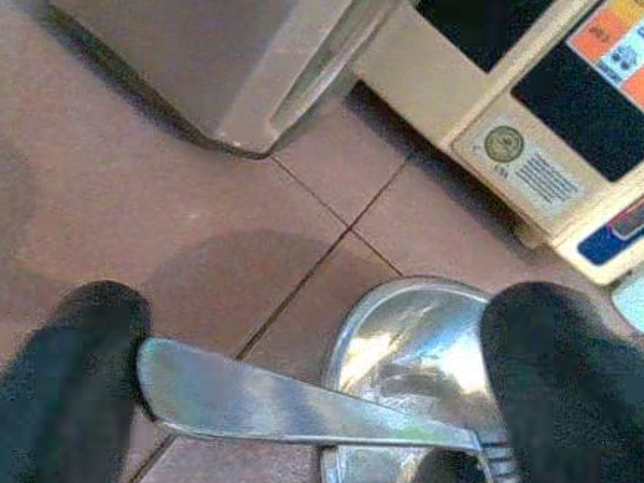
1. Less than 5cm from the camera: is that where the spot at (89, 332) is? Yes or no?
No.
2. The spot at (260, 327): less than 10cm from camera? Yes or no?
No.
3. Work out whether the spot at (361, 255) or the spot at (562, 181) is the more distant one.
spot at (562, 181)
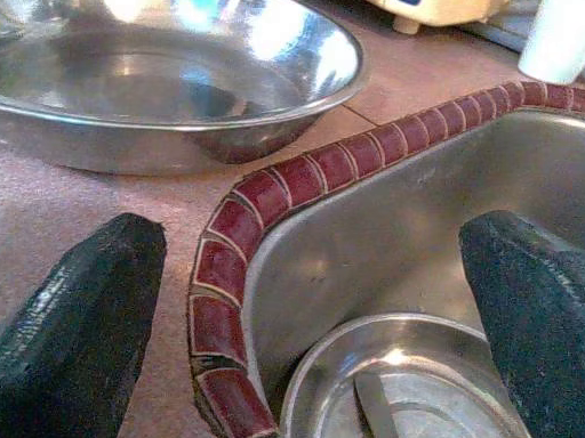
4. Less than 17cm from the camera: is that where the spot at (568, 260) is? Yes or no?
Yes.
5. The small steel dish located at (417, 410): less than 20cm from camera? Yes or no?
No.
6. Work out whether the spot at (374, 335) or the spot at (186, 355) is the more distant one.
spot at (374, 335)
